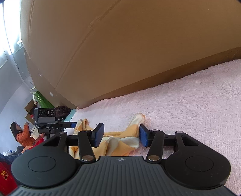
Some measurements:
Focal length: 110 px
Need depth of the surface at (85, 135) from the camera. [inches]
3.4

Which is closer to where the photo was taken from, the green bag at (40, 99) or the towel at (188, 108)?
towel

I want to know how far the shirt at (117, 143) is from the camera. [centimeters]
12.4

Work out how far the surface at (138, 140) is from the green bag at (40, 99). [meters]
1.403

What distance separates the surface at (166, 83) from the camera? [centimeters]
19.4

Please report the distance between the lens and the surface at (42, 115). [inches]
12.5

